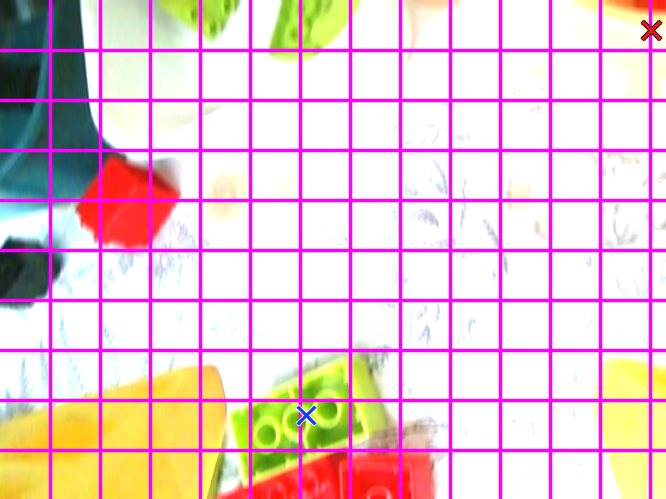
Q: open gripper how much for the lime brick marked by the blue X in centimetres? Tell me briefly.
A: About 3.2 cm across.
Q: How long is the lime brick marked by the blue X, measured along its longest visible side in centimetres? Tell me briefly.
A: around 6.7 cm
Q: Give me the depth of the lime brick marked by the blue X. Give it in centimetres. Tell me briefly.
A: 20.7 cm or so.
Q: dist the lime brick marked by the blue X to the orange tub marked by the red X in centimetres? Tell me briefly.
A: Estimated: 19.4 cm.
